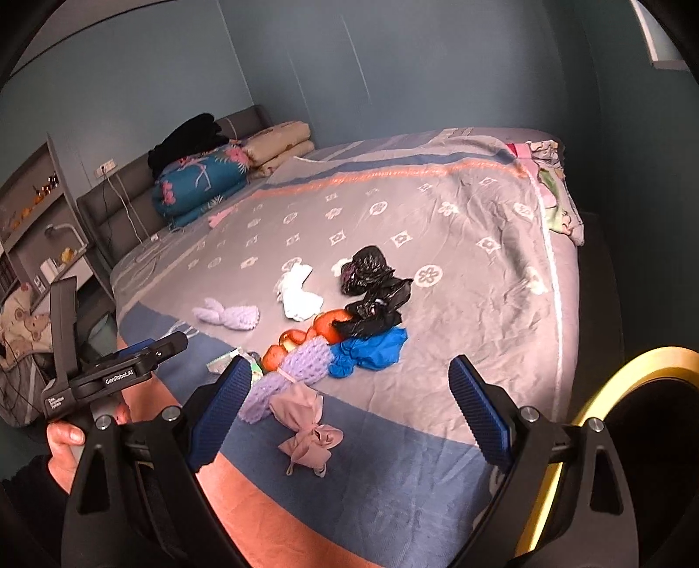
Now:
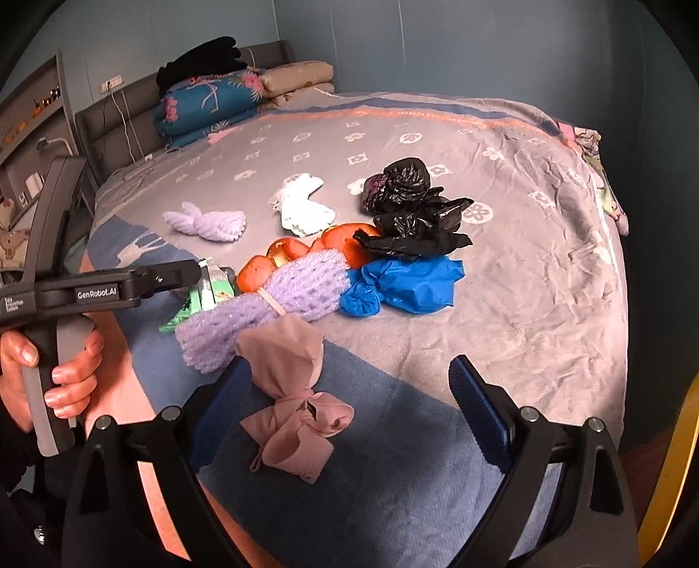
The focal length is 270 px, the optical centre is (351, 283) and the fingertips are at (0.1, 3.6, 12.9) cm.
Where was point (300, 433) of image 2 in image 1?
[310, 447]
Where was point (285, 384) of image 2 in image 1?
[300, 422]
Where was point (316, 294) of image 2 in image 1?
[312, 367]
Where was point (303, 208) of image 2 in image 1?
[299, 299]
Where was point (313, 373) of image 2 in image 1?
[317, 414]
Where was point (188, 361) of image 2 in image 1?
[241, 418]
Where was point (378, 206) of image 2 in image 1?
[353, 289]
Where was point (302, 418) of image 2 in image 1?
[311, 439]
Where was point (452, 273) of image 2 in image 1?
[398, 339]
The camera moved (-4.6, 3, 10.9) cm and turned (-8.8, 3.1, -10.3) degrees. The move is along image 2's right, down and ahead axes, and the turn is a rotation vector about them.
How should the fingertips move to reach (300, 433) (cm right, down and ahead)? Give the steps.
Match in image 1: (310, 447)
Lens distortion: too large to triangulate
Depth ≈ 11.2 cm
Right of the camera ≈ -2.4 cm
Down from the camera ≈ 7.1 cm
From the fingertips = (right, down, depth) - fingertips = (-2.4, 7.1, 11.2) - (0.1, 3.6, 12.9) = (-2.5, 3.5, -1.7) cm
Is that point where the fingertips would close? no
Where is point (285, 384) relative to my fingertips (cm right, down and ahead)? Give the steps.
Match in image 1: (300, 422)
Lens distortion: too large to triangulate
Depth ≈ 13.3 cm
Right of the camera ≈ -3.5 cm
Down from the camera ≈ 5.3 cm
From the fingertips = (right, down, depth) - fingertips = (-3.5, 5.3, 13.3) - (0.1, 3.6, 12.9) = (-3.6, 1.7, 0.4) cm
Is that point where the fingertips would close? maybe
